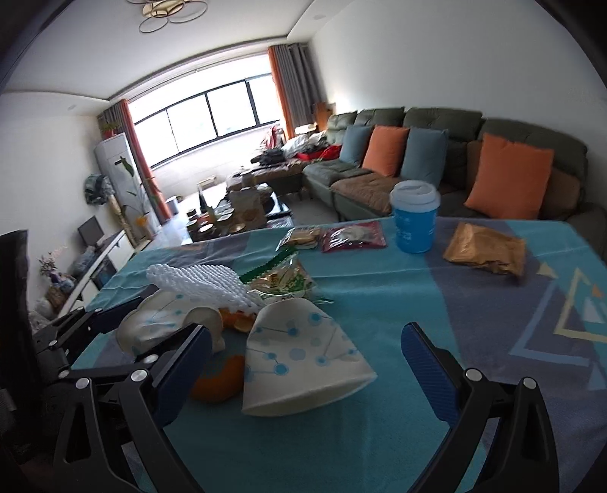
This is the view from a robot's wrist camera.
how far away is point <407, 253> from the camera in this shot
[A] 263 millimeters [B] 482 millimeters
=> A
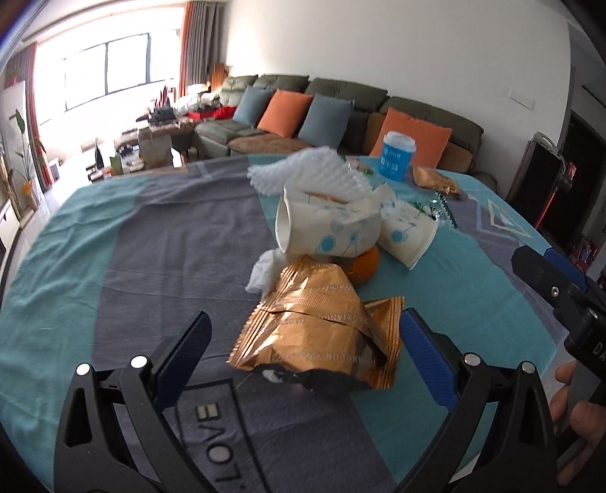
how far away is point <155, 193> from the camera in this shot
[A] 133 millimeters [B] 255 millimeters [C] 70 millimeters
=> B
